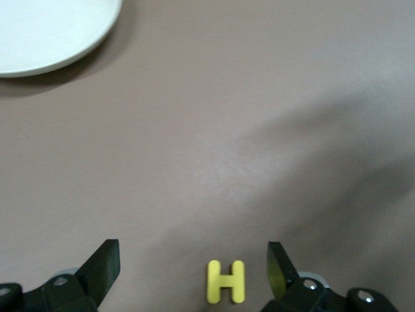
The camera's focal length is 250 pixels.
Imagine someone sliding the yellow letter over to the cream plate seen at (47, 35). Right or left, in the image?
left
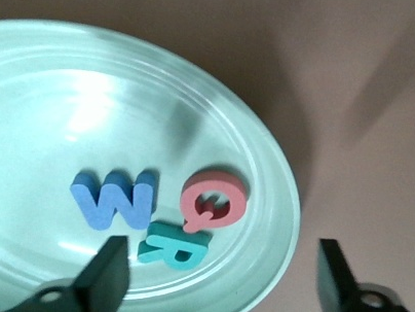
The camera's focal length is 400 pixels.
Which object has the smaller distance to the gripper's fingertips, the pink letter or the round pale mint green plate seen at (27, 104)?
the pink letter
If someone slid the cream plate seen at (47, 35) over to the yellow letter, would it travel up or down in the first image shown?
down
